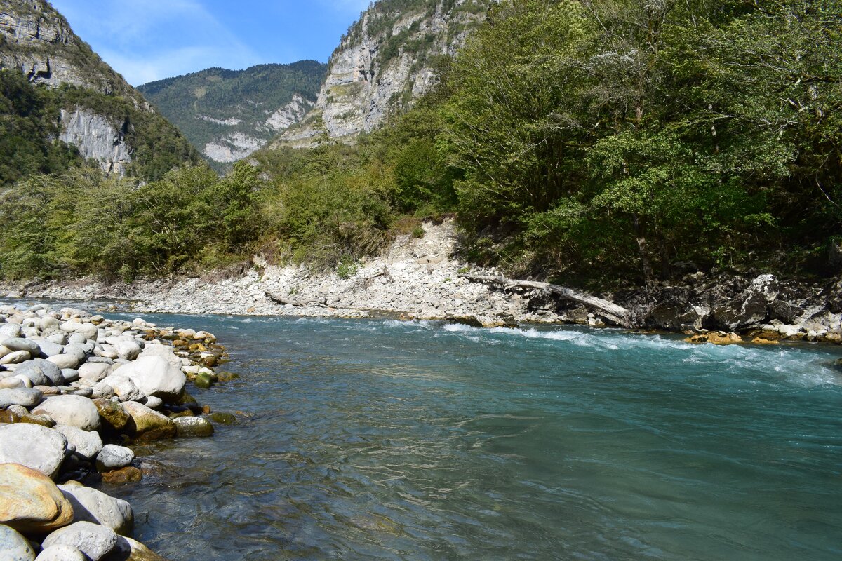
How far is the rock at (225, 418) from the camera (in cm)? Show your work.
Edges: (210, 416), (236, 420)
Physical size ≈ 35.9 cm
Apparent size = √((236 − 210)² + (420 − 416)²) = 26 px
Focal length ≈ 440 px
Depth = focal length × physical size ÷ apparent size = 440 × 35.9 ÷ 26 = 607.5 cm
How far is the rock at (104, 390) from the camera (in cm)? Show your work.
Edges: (92, 393), (115, 393)
Physical size ≈ 28.7 cm
Apparent size = 115 − 92 = 23 px
Depth = focal length × physical size ÷ apparent size = 440 × 28.7 ÷ 23 = 549.0 cm
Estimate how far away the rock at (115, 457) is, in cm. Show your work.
Edges: (95, 460), (134, 454)
Physical size ≈ 37.7 cm
Apparent size = √((134 − 95)² + (460 − 454)²) = 39 px
Depth = focal length × physical size ÷ apparent size = 440 × 37.7 ÷ 39 = 425.3 cm
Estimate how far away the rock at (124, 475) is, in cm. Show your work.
Edges: (100, 478), (142, 472)
Physical size ≈ 39.2 cm
Apparent size = √((142 − 100)² + (478 − 472)²) = 42 px
Depth = focal length × physical size ÷ apparent size = 440 × 39.2 ÷ 42 = 410.7 cm
